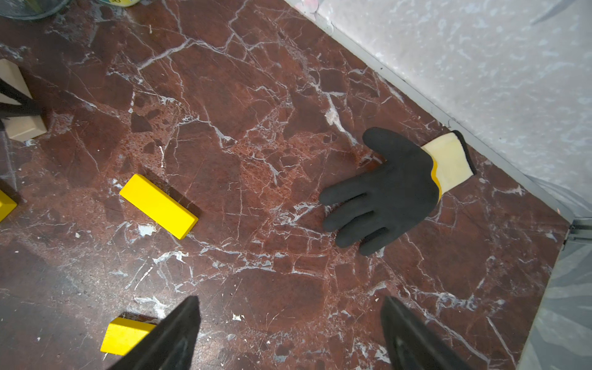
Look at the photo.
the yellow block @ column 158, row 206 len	0.09 metres.
